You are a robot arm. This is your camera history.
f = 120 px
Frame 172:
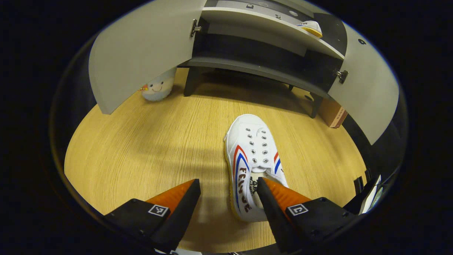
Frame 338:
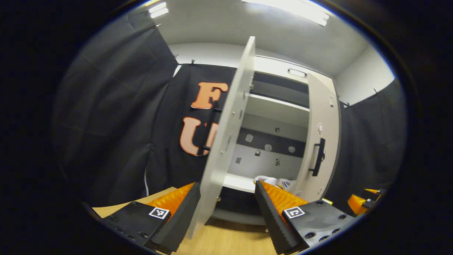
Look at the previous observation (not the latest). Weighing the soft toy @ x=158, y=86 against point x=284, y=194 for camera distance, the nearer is point x=284, y=194.
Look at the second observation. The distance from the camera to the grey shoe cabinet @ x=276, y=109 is 0.596 meters.
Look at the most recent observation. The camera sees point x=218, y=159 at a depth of 0.229 meters.
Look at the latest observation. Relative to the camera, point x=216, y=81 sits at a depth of 1.111 meters.
